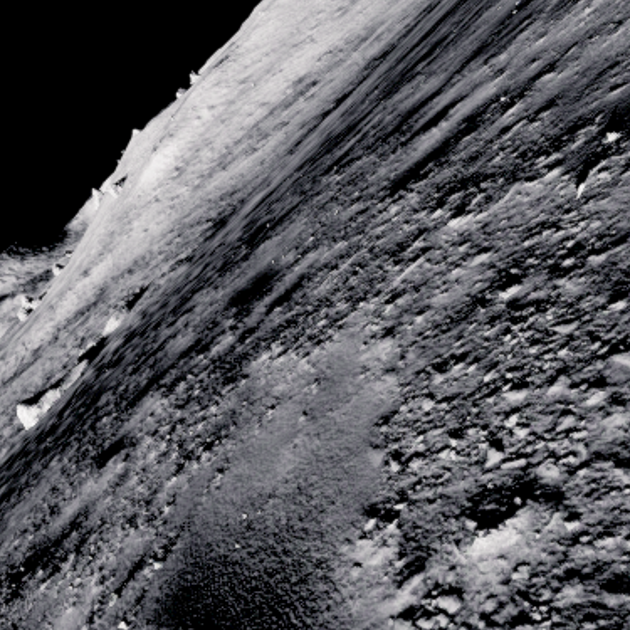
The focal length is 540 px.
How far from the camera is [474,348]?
5.36ft

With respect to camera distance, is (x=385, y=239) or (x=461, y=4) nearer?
(x=385, y=239)

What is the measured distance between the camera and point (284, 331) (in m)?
3.49

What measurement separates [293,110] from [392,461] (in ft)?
151

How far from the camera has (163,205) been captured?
2459 inches

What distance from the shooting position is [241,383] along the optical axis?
342cm

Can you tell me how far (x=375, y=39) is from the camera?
3815 centimetres

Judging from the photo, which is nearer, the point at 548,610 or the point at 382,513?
the point at 548,610

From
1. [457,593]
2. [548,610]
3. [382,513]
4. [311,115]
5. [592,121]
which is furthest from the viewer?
[311,115]

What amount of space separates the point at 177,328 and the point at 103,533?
4832 millimetres

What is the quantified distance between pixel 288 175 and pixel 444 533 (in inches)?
563

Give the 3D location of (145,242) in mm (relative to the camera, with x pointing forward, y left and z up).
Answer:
(56360, 16406, 7178)

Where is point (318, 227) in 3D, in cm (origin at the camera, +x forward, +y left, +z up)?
(514, -6, 83)

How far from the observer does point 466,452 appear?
4.39ft

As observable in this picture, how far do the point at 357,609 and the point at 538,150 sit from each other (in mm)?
2006

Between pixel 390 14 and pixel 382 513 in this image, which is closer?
pixel 382 513

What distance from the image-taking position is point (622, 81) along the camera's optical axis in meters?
2.13

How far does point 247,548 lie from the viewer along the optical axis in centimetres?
190

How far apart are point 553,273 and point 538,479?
73 centimetres

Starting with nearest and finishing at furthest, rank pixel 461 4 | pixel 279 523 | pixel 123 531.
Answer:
pixel 279 523, pixel 123 531, pixel 461 4

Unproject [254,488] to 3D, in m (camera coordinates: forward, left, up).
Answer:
(2.20, 0.23, -0.69)

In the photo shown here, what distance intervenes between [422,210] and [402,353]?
1.30m

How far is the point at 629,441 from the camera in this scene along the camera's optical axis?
0.98 meters
